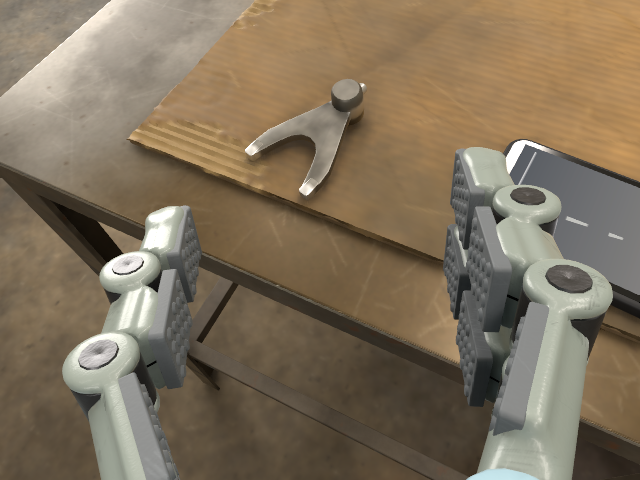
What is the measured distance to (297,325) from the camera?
93.3cm

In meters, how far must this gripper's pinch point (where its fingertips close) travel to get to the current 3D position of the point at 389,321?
0.115

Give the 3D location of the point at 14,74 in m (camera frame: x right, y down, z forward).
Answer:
(-0.874, -0.473, 1.357)

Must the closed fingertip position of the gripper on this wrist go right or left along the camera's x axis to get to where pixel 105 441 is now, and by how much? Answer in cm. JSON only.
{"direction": "left", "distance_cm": 3.9}

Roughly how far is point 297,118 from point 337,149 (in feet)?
0.116

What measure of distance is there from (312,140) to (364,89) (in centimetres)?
4.9

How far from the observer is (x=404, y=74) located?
0.332 metres

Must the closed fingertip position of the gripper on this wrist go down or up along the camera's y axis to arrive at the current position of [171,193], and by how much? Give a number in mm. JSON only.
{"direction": "up", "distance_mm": 26}

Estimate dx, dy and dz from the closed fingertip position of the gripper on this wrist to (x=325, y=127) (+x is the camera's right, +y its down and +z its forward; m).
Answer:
(0.003, -0.067, 0.146)

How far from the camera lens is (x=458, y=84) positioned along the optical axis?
32.5 centimetres

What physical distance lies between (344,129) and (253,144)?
57 millimetres

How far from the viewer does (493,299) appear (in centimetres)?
9.7

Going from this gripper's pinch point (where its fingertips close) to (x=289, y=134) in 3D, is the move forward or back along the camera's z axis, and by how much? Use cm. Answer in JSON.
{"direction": "forward", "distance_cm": 14.8}

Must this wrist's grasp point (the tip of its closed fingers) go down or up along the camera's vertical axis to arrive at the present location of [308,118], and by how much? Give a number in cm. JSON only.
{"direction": "up", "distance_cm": 7.3}

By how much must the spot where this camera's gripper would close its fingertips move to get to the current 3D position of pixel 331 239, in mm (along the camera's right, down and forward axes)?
(6, 2, 127)

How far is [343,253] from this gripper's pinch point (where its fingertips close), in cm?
12.3

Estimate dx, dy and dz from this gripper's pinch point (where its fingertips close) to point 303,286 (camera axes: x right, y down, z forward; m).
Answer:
(-0.010, 0.028, 0.112)

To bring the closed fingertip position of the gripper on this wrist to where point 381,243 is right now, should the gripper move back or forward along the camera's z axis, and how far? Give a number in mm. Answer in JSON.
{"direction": "forward", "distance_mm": 124}

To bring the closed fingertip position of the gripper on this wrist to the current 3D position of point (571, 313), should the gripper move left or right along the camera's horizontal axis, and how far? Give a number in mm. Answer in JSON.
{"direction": "right", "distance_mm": 43}

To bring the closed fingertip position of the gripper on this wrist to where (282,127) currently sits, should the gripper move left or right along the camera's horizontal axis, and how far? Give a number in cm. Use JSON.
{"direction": "left", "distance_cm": 2.4}
